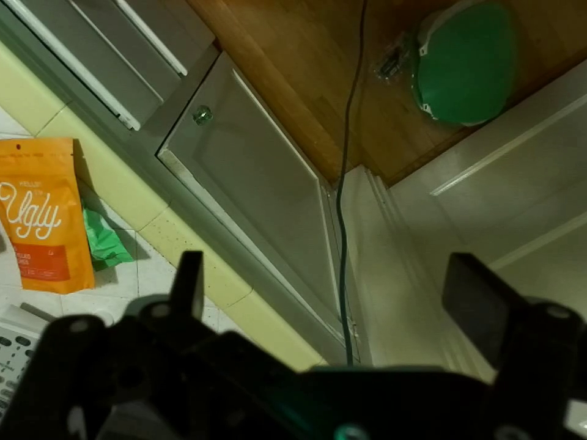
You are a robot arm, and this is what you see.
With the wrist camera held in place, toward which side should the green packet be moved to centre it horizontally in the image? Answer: right
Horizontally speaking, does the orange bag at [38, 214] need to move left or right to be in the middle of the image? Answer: right
